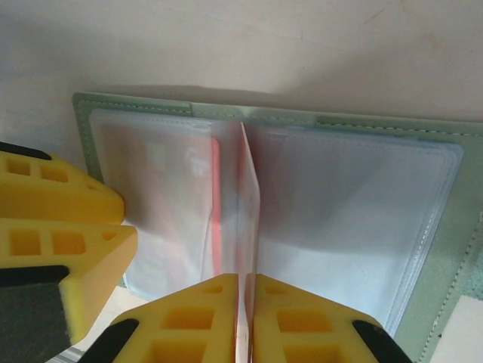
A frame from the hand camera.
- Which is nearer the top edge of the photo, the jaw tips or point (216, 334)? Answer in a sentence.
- The jaw tips are nearer the top of the photo than point (216, 334).
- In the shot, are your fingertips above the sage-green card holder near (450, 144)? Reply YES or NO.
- NO.
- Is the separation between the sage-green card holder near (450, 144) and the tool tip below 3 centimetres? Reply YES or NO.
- NO
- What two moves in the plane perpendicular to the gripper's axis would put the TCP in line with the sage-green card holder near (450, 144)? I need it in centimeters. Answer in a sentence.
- Move 6.5 centimetres right and 4.1 centimetres up.
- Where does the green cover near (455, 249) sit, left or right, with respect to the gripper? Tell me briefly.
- From what I can see, right.
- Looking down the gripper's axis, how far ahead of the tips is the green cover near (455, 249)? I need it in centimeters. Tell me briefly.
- Estimated 1.6 centimetres.
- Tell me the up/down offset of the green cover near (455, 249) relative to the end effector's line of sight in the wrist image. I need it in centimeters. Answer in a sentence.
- I'd say 0.3 centimetres up.
